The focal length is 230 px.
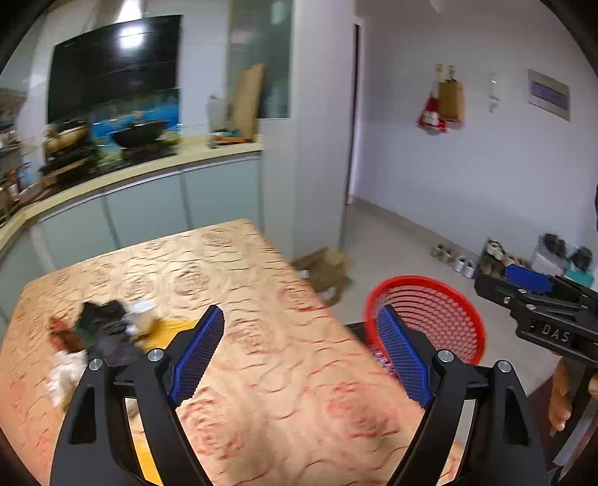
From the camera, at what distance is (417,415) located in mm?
164

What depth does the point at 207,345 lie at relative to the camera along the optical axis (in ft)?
0.300

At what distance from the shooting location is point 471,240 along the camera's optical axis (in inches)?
60.75

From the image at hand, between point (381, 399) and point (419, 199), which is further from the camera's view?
point (419, 199)

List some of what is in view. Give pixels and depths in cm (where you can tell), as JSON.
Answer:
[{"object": "curved counter", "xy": [156, 168], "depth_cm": 78.6}, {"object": "wok", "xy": [140, 137], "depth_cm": 79.8}, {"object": "black hood", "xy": [115, 67]}]

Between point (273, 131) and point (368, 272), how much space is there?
3.412 feet

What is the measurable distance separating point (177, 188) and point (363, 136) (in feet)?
6.264

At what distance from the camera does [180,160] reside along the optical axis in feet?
2.741

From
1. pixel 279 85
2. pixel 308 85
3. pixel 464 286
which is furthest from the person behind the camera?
pixel 464 286

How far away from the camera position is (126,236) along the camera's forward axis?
2.626 ft

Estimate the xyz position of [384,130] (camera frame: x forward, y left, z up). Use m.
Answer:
(1.905, -0.804, 1.070)

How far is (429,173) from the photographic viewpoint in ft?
5.588

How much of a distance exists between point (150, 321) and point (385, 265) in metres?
1.542

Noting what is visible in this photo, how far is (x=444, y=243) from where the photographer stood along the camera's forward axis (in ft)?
5.706

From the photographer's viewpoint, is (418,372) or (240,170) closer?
(418,372)

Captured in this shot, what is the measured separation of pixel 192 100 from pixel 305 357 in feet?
5.029

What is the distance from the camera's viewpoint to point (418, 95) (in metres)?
1.482

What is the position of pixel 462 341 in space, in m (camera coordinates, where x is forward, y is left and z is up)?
(0.290, -0.274, -0.163)
